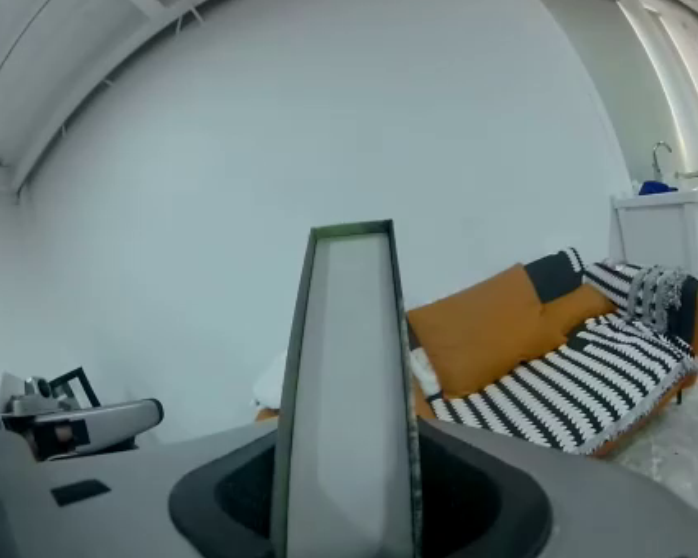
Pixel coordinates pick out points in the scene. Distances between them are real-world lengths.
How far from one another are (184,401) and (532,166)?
220.1 cm

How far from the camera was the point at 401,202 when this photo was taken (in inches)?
40.32

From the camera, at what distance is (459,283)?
103.6 cm

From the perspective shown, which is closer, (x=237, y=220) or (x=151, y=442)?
(x=237, y=220)

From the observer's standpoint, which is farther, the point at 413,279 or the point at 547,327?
the point at 413,279

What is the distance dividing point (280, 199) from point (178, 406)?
1300 mm

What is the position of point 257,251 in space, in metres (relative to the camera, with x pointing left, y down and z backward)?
(0.414, -0.124, -1.084)

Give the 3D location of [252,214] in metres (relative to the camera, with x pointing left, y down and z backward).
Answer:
(0.436, -0.295, -1.070)

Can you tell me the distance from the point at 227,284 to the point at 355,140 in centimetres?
87.2

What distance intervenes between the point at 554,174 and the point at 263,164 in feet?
4.520

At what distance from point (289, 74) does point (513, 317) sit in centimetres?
143.7

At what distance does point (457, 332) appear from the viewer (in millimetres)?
845

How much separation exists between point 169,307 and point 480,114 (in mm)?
1796

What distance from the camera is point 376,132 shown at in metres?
1.000

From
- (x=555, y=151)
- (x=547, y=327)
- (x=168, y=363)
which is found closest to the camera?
(x=547, y=327)

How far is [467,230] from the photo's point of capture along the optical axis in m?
1.012

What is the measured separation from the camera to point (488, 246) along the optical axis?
1.011 m

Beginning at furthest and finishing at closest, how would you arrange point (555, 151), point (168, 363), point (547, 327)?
point (168, 363) > point (555, 151) > point (547, 327)

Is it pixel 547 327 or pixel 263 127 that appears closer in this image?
pixel 547 327

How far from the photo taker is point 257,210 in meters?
1.067

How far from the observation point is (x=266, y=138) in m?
1.035

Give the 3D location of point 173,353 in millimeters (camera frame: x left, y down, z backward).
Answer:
(964, 395, -1163)

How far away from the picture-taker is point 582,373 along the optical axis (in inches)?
22.21
